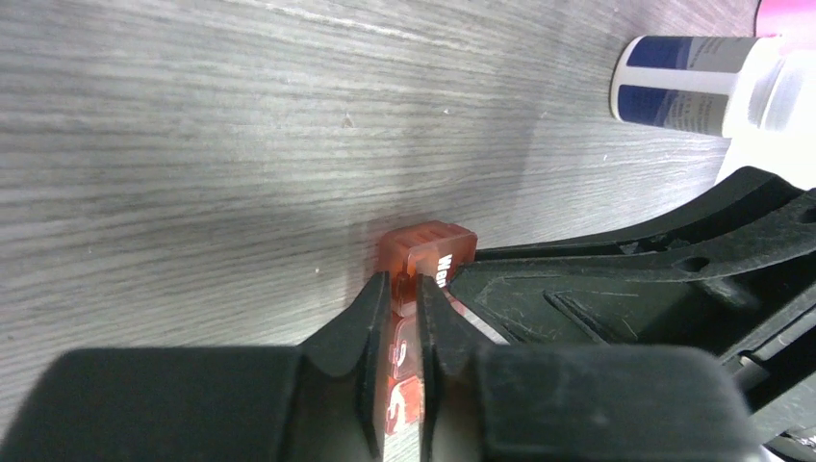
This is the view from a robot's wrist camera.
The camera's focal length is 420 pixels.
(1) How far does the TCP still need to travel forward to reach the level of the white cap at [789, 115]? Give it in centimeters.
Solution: 9.1 centimeters
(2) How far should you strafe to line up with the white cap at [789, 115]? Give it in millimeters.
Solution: right: 191 millimeters
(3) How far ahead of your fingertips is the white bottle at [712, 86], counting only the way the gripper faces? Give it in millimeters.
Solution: 111 millimeters
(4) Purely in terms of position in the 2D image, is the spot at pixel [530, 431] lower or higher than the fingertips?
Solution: lower
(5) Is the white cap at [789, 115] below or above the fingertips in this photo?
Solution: above
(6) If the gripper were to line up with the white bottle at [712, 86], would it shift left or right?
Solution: right
